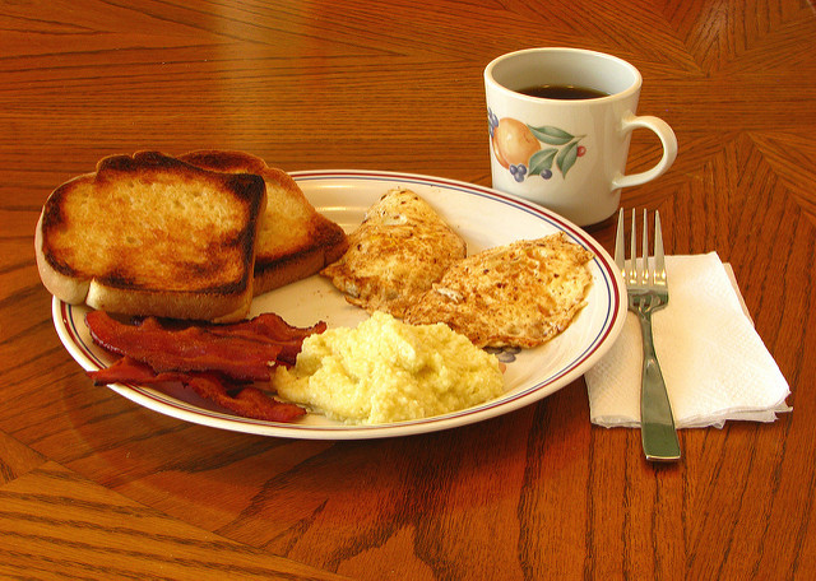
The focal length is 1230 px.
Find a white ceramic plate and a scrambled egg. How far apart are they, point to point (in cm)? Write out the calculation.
White ceramic plate: pixel (328, 303), depth ≈ 64.8 cm
Scrambled egg: pixel (389, 373), depth ≈ 52.4 cm
Offset in the image plane ≈ 4.4 cm
Depth offset = 64.8 - 52.4 = 12.4 cm
Total distance = √(offset in the image plane² + depth offset²) = √(4.4² + 12.4²) = 13.2 cm
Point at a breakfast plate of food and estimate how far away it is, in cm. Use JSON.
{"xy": [353, 307], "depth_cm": 64.2}
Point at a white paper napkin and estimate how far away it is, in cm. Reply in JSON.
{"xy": [692, 357], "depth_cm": 57.4}
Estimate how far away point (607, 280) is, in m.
0.607
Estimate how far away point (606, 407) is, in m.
0.546
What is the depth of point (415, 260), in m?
0.647
